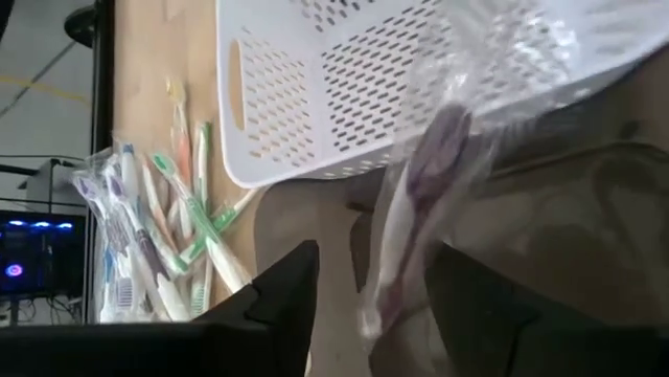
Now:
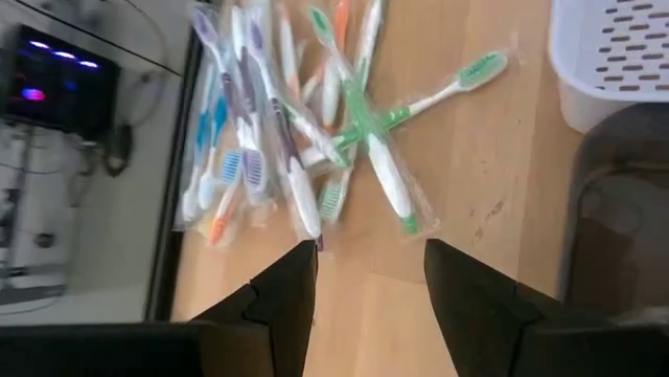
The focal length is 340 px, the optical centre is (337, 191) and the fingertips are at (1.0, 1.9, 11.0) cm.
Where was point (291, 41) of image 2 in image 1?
[151, 181]
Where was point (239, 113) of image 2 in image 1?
[118, 249]
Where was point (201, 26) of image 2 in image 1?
[82, 189]
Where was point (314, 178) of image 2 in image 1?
[184, 282]
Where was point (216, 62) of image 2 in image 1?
[101, 212]
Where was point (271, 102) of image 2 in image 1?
[138, 233]
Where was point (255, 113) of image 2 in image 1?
[128, 246]
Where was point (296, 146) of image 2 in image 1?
[161, 263]
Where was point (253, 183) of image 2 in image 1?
[127, 305]
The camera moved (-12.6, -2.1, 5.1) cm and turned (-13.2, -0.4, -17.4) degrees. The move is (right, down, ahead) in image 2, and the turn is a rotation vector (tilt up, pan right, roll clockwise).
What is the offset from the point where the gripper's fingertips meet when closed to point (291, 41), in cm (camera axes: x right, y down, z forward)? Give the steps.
In image 1: (151, 181)
Lens distortion: small
With the camera's turn undone = (151, 181) rotated by (13.2, 0.4, 17.4) degrees = (168, 43)
Parallax in x = 168 − 291 = -123 px
Pixels from centre = 168 − 337 = -169 px
Depth = (focal length × move right − pixels from centre × move ahead) ÷ parallax = (340 × (-12.6) − (-169) × 5.1) ÷ (-123) = (-4284 − (-861.9)) ÷ (-123) = -3422.1 ÷ (-123) = 27.8 cm
Right of the camera = (x − centre x) × depth ÷ focal length = (291 − 337) × 27.8 ÷ 340 = -3.8 cm
Down from the camera = (y − centre y) × depth ÷ focal length = (41 − 191) × 27.8 ÷ 340 = -12.3 cm
From the fingertips = (right, down, depth) − fingertips = (-3.8, -12.3, 27.8) − (1.0, 1.9, 11.0) = (-4.8, -14.2, 16.8) cm
Would the fingertips close on that exact spot? no
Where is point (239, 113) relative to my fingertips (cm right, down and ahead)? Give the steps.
In image 1: (118, 249)
Lens distortion: small
With the camera's turn undone = (118, 249) rotated by (13.2, 0.4, 17.4) degrees = (124, 103)
Parallax in x = 124 − 239 = -115 px
Pixels from centre = 124 − 337 = -213 px
Depth = (focal length × move right − pixels from centre × move ahead) ÷ parallax = (340 × (-12.6) − (-213) × 5.1) ÷ (-115) = (-4284 − (-1086.3)) ÷ (-115) = -3197.7 ÷ (-115) = 27.8 cm
Right of the camera = (x − centre x) × depth ÷ focal length = (239 − 337) × 27.8 ÷ 340 = -8.0 cm
Down from the camera = (y − centre y) × depth ÷ focal length = (113 − 191) × 27.8 ÷ 340 = -6.4 cm
From the fingertips = (right, down, depth) − fingertips = (-8.0, -6.4, 27.8) − (1.0, 1.9, 11.0) = (-9.0, -8.3, 16.8) cm
Would the fingertips close on that exact spot? no
